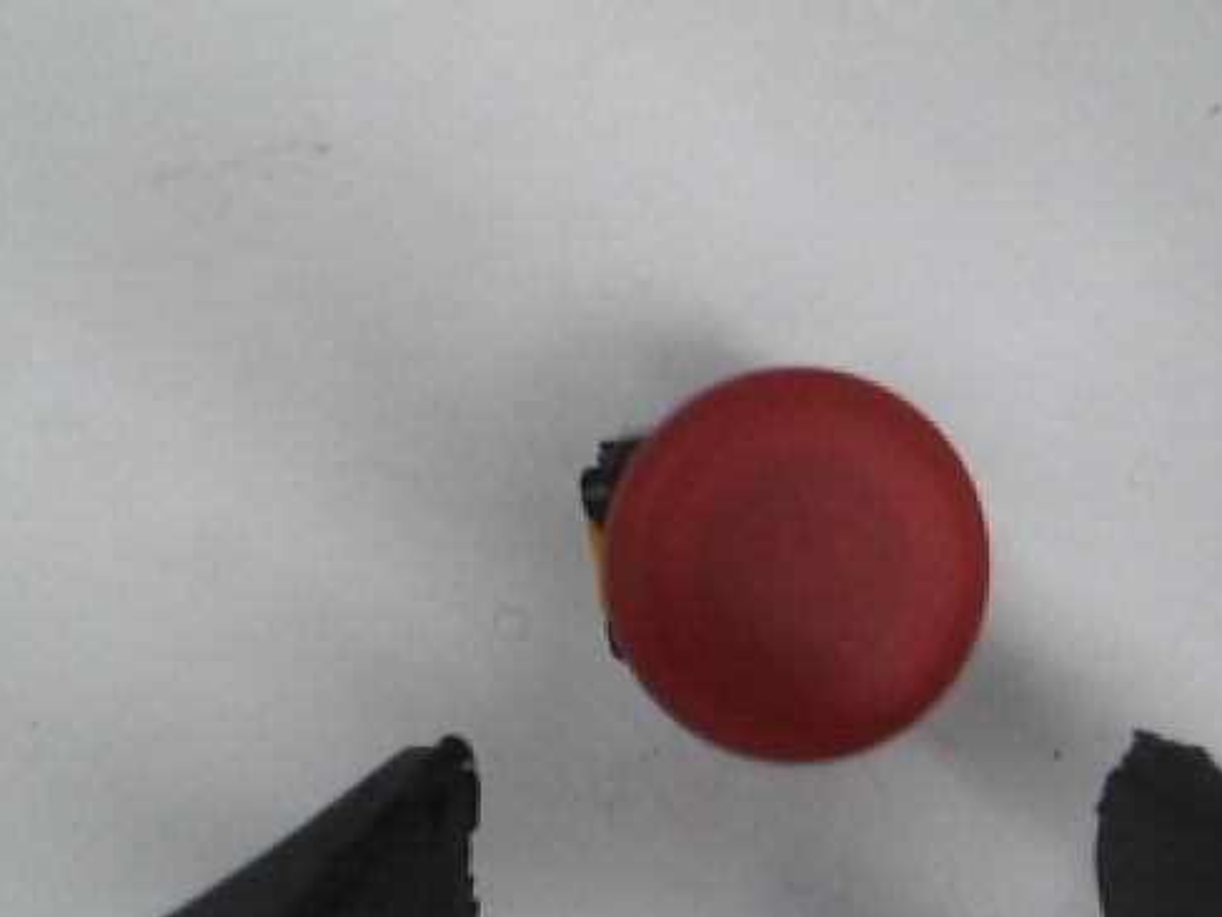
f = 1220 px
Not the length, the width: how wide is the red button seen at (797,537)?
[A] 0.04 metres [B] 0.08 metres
A
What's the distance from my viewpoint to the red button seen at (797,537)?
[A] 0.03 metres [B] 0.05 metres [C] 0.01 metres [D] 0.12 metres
D
